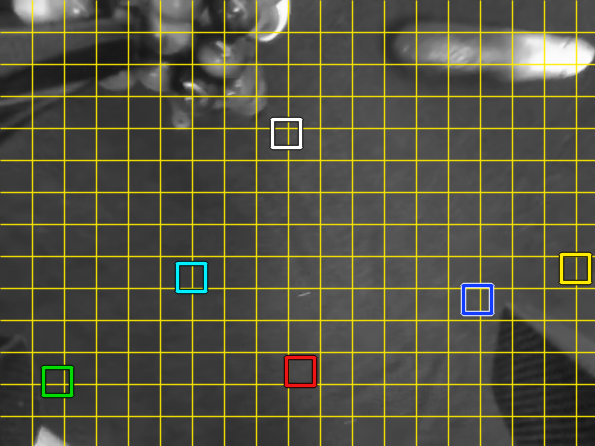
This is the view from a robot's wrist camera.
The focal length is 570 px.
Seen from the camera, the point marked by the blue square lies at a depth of 451 millimeters.
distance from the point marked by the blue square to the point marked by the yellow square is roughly 79 millimeters
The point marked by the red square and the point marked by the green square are 199 millimeters apart.
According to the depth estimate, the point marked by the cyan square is 468 millimeters from the camera.
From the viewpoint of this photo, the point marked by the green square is 468 millimeters away.
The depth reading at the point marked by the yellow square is 449 millimeters.
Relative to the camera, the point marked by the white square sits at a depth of 474 millimeters.
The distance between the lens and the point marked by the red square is 455 millimeters.
